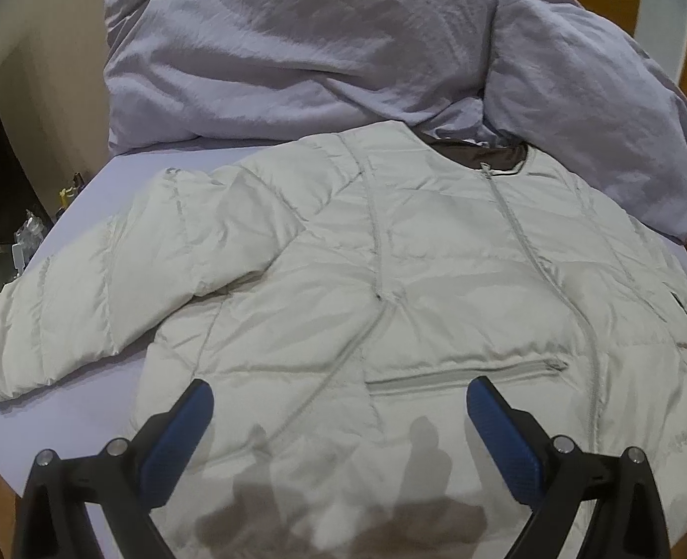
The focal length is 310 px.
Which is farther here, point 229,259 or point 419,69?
point 419,69

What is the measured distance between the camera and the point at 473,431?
0.424 ft

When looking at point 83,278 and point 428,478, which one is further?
point 83,278

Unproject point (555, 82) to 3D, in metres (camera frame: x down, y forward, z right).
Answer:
(-0.285, 0.290, 0.296)

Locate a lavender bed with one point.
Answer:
(110,191)

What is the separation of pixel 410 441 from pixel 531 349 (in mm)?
92

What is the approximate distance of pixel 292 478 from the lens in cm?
12.6

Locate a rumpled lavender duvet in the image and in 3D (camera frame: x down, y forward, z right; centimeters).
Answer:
(322, 56), at (-29.2, 32.5, -2.6)

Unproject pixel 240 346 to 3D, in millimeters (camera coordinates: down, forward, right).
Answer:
(39, 173, -61)

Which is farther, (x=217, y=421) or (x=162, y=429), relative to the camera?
(x=217, y=421)

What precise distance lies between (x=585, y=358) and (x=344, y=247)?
0.199 m

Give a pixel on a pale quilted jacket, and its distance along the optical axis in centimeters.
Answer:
(392, 281), 21.7 centimeters

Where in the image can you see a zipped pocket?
[468,373]

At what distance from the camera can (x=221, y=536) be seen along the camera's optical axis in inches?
4.14

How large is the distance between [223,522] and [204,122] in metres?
0.448

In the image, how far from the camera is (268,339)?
0.175 m

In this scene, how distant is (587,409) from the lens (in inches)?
5.47

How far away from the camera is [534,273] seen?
0.218 meters

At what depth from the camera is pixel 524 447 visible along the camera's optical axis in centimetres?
6.6

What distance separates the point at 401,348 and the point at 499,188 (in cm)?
26.0

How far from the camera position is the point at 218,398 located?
0.153 m
